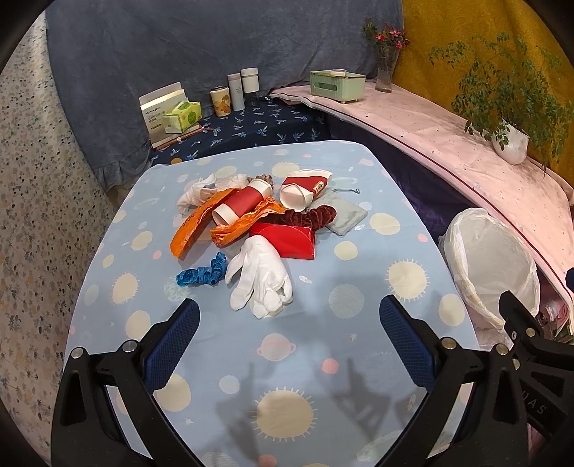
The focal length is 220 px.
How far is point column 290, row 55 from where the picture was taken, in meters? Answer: It's 0.841 meters away.
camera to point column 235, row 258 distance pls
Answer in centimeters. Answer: Roughly 30.5 centimeters.
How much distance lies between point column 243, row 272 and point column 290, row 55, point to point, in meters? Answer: Straight line: 1.092 meters.
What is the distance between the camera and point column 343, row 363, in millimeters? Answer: Close to 212 millimeters.
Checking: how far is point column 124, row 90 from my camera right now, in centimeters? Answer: I'd say 57.8 centimeters.
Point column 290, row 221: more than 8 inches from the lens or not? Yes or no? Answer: yes
